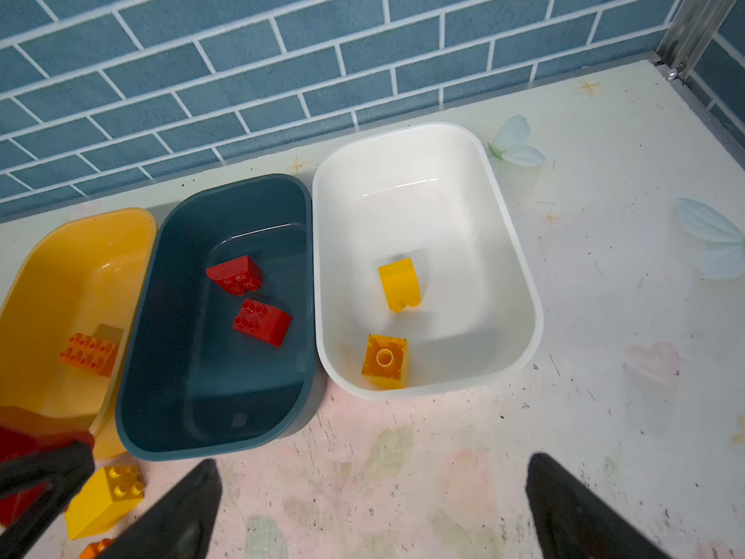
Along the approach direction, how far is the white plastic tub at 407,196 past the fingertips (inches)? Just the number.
12.1
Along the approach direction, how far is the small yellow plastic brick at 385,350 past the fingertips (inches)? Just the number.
5.7
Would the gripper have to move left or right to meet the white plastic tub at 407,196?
right
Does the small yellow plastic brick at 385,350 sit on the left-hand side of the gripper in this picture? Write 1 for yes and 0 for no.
0
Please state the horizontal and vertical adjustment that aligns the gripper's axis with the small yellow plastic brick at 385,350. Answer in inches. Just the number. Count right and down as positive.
(0.6, 2.6)
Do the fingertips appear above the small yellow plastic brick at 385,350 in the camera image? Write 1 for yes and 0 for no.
0
